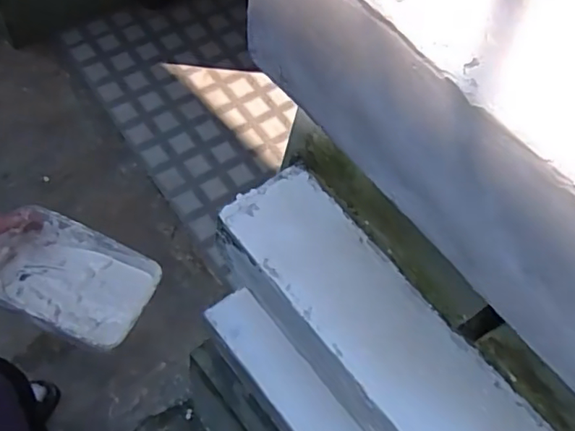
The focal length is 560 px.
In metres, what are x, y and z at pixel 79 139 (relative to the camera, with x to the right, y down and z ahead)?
(-0.662, -0.243, 1.738)

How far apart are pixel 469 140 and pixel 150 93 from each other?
1.79 metres

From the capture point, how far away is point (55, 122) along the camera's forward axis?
5.719 ft

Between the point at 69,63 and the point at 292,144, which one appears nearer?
the point at 292,144

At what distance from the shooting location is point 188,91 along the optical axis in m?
1.91

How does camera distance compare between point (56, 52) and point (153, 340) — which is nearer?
point (153, 340)

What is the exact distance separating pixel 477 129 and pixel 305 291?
27.5cm

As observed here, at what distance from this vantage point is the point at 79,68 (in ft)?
6.01

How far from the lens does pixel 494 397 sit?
42.8 centimetres

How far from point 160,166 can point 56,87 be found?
1.463ft

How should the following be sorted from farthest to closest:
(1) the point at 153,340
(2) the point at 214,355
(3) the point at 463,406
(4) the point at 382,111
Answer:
(1) the point at 153,340 → (2) the point at 214,355 → (3) the point at 463,406 → (4) the point at 382,111

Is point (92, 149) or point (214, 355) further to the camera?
point (92, 149)

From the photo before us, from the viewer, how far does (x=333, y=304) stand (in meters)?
0.44

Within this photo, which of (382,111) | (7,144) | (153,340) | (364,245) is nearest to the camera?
(382,111)

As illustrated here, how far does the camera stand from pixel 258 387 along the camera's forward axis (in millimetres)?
689

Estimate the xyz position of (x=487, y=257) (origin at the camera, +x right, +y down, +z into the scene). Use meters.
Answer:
(0.078, 0.016, 0.222)

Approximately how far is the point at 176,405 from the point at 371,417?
1109mm

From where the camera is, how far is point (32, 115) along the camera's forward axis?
173.2cm

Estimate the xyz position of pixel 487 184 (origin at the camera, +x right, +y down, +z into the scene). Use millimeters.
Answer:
(70, -11, 199)

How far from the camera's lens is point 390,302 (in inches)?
17.78

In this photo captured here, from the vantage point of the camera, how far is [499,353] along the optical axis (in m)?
0.42

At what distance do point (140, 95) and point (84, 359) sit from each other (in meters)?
0.88

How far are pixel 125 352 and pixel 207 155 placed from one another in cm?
66.8
